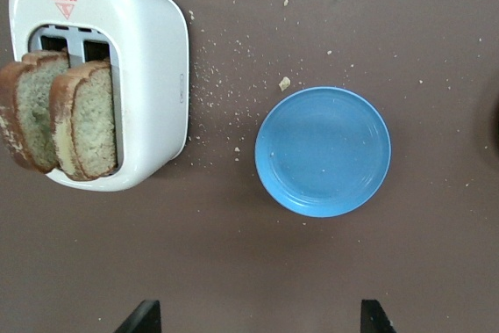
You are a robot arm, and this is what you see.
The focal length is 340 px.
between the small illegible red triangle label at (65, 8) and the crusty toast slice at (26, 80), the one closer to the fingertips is the crusty toast slice.
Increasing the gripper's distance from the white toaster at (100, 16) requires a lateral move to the right.
